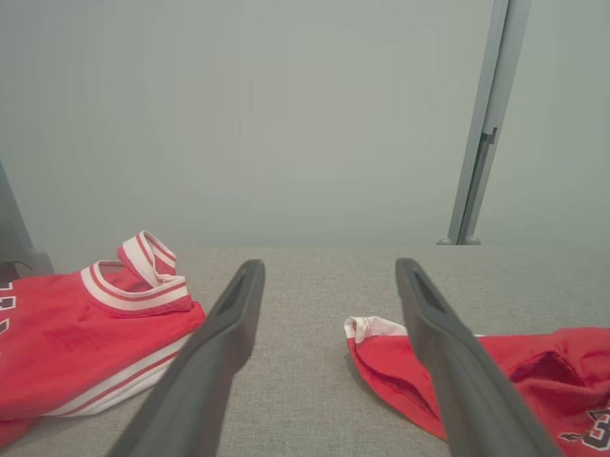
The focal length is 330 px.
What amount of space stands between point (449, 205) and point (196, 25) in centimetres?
64.1

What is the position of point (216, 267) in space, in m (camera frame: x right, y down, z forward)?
(-0.116, 0.052, 0.448)

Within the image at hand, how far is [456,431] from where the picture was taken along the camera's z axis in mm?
61

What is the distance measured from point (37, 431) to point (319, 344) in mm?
221

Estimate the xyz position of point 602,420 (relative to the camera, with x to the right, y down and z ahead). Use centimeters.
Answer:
(19.4, 12.6, 18.5)

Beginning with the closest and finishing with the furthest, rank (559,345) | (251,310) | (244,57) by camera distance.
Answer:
(251,310) → (559,345) → (244,57)

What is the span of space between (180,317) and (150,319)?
24 mm

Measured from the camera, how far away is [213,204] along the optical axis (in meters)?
0.76

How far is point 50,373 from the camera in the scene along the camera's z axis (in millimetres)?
241

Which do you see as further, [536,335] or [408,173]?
[408,173]

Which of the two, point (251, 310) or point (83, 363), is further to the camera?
point (83, 363)

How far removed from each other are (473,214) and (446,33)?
15.99 inches

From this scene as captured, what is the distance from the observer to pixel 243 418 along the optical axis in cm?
23.8

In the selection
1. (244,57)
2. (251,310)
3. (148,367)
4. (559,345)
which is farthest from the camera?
(244,57)

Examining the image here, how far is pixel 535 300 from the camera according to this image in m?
0.35

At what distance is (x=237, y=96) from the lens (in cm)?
67.2

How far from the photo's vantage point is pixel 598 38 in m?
0.62

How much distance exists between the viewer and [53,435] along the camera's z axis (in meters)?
0.24

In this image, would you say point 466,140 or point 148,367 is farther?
point 466,140

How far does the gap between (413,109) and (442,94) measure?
67mm

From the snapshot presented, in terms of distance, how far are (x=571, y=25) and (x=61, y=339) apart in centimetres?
94.3

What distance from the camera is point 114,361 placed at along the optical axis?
252mm

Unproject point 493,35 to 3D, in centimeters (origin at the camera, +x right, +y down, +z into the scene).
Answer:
(37.2, -38.3, 62.9)
